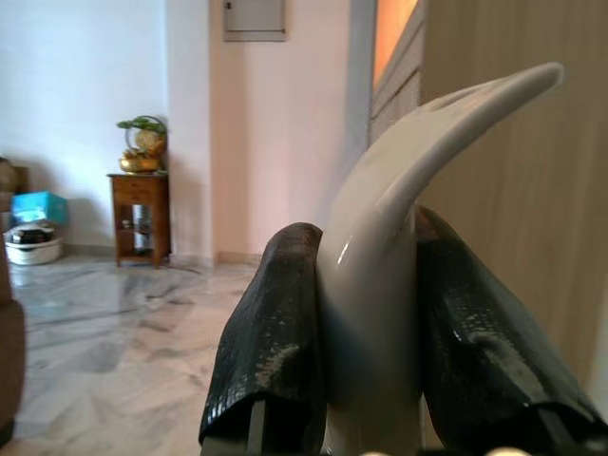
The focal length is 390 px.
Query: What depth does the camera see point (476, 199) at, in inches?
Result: Depth: 31.9 in.
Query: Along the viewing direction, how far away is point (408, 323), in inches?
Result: I'd estimate 2.6 in.
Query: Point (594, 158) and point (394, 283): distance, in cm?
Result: ~91.6 cm
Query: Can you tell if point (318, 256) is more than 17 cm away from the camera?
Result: No.
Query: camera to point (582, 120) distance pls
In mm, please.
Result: It's about 771 mm away.
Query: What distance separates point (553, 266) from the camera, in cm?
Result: Estimated at 81.6 cm.
